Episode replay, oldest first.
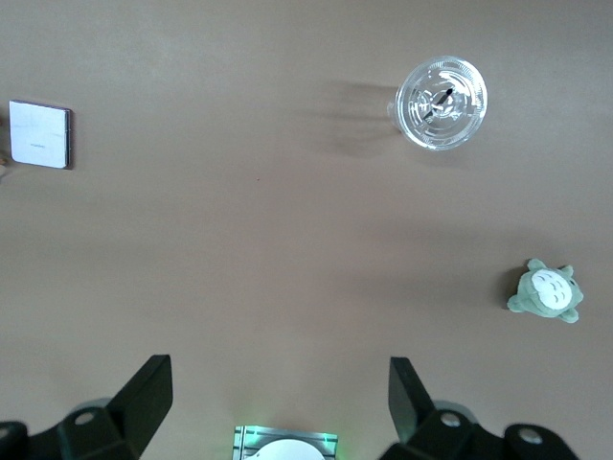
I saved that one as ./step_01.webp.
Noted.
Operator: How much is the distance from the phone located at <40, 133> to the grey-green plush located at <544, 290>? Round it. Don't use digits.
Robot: seventy-eight centimetres
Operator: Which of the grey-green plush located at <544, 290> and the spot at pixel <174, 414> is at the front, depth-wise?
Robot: the grey-green plush located at <544, 290>
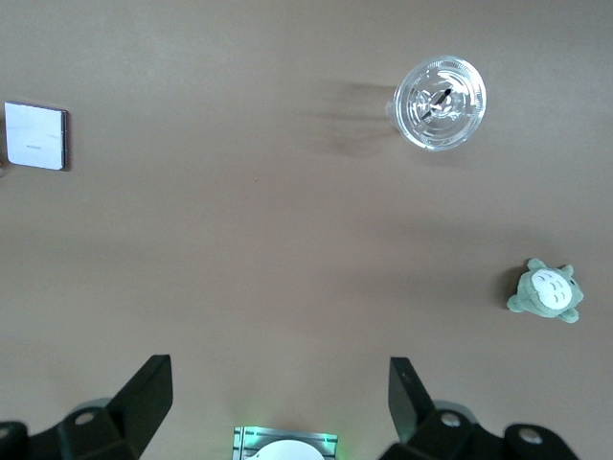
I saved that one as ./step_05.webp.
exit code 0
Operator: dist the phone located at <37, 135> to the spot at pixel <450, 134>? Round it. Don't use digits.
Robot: fifty-five centimetres
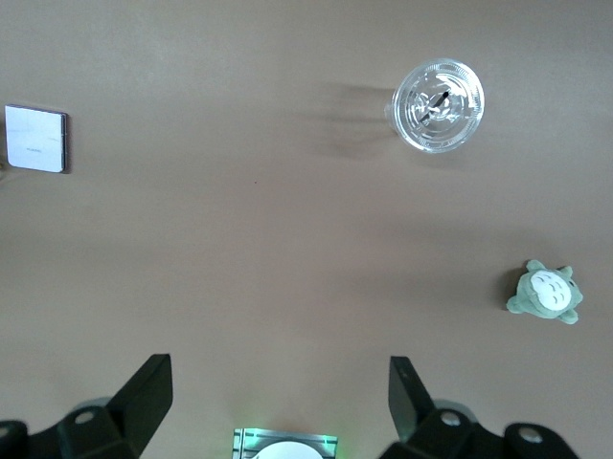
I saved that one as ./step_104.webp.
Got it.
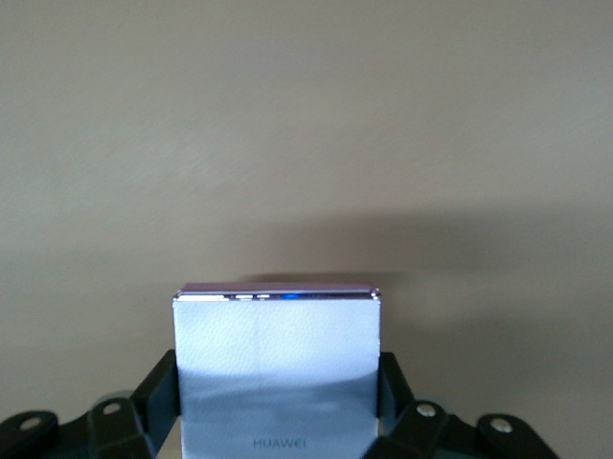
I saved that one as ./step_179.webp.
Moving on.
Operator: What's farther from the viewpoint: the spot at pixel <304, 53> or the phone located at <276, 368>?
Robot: the spot at pixel <304, 53>
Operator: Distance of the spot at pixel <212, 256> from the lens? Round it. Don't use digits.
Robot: eighteen centimetres
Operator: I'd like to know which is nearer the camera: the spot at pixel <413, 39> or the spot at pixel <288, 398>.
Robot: the spot at pixel <288, 398>
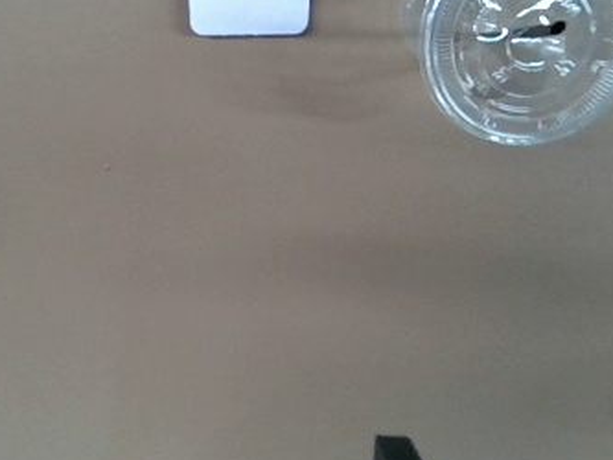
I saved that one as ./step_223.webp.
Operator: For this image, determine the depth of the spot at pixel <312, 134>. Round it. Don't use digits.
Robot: forty-eight centimetres
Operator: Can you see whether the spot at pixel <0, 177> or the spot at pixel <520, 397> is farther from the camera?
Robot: the spot at pixel <520, 397>
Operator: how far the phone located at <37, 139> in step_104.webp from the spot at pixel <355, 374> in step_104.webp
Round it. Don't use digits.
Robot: sixty-two centimetres
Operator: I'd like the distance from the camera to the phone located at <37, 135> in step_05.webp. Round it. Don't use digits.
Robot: fifty-two centimetres
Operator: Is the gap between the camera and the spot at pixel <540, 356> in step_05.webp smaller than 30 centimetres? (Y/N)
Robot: N
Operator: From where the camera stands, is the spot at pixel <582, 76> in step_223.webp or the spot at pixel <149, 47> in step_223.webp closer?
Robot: the spot at pixel <582, 76> in step_223.webp
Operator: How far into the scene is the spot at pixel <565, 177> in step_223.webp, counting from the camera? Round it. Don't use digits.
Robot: fifty-one centimetres
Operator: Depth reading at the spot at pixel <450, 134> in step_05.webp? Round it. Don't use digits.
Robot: forty-one centimetres
